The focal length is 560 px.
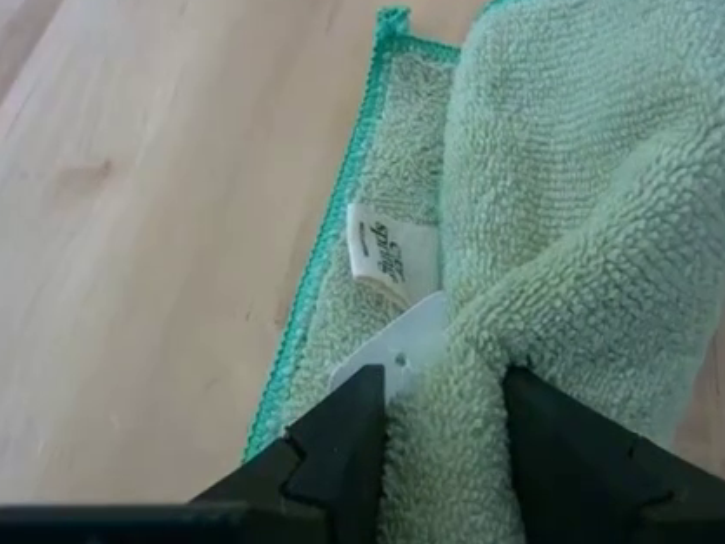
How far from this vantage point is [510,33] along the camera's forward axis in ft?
0.445

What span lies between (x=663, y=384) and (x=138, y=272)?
0.131 metres

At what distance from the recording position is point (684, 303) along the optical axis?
103mm

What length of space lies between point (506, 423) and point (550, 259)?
3.3 cm

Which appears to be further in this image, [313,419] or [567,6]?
[567,6]

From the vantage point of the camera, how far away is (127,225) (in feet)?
0.526

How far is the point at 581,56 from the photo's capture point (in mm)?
129

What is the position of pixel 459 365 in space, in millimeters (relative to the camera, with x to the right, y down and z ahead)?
(17, 17, 99)

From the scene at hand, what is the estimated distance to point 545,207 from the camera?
0.388 ft

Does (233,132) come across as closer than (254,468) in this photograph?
No

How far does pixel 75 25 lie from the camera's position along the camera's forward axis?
18.5 cm

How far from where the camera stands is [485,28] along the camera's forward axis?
0.451 feet

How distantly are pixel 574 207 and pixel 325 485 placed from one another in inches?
3.23

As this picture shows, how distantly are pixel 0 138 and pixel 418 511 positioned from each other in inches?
6.31

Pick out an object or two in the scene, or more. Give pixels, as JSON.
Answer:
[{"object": "small white tag", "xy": [390, 252]}]

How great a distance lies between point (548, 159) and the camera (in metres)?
0.123

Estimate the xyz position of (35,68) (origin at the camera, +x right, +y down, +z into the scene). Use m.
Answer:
(-0.100, -0.063, 0.179)
